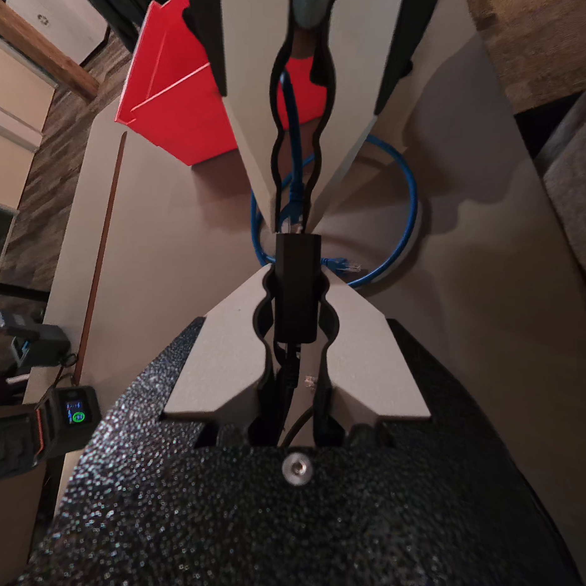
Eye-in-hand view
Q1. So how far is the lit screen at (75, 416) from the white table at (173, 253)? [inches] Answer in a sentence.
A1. Measured point to point, the lit screen at (75, 416) and the white table at (173, 253) are 9.5 in apart.

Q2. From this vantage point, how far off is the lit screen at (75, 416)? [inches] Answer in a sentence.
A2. The distance from the camera to the lit screen at (75, 416) is 12.6 in.

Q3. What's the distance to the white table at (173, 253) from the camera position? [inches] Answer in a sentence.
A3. The depth at the white table at (173, 253) is 14.4 in.

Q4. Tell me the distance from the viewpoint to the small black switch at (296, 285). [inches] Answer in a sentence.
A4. From the lens, the small black switch at (296, 285) is about 4.5 in away.

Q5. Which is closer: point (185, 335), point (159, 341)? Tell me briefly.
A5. Depth-wise, of point (185, 335) and point (159, 341), the nearer is point (185, 335).

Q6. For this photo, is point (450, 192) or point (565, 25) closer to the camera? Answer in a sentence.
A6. Comparing point (450, 192) with point (565, 25), the nearer to the camera is point (450, 192).

